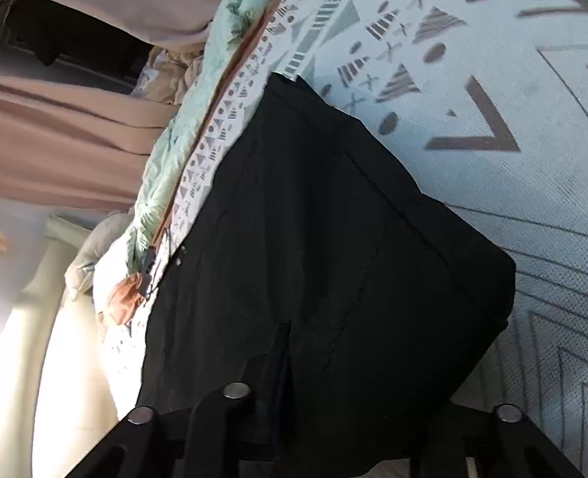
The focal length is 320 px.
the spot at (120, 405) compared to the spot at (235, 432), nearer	the spot at (235, 432)
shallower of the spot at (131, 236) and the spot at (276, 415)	the spot at (276, 415)
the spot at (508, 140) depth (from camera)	93 millimeters
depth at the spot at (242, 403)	74 millimeters
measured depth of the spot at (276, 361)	92 millimeters
